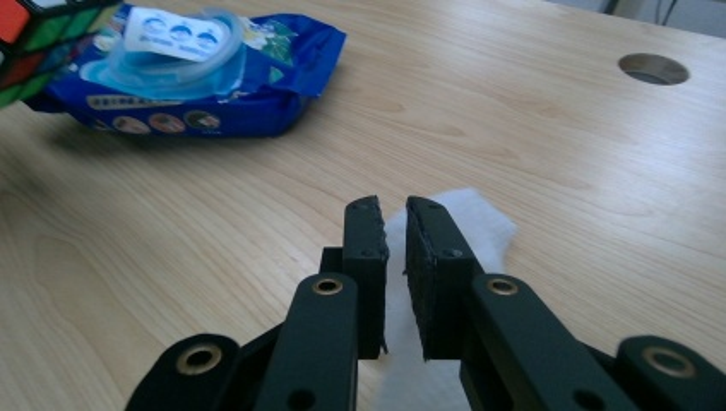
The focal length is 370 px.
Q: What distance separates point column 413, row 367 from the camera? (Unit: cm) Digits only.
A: 15.6
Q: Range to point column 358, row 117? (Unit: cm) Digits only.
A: 27.3
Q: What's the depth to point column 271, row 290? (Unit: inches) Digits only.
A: 7.3
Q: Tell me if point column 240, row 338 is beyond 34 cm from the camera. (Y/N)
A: N.
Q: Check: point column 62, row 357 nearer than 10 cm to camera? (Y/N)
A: N.
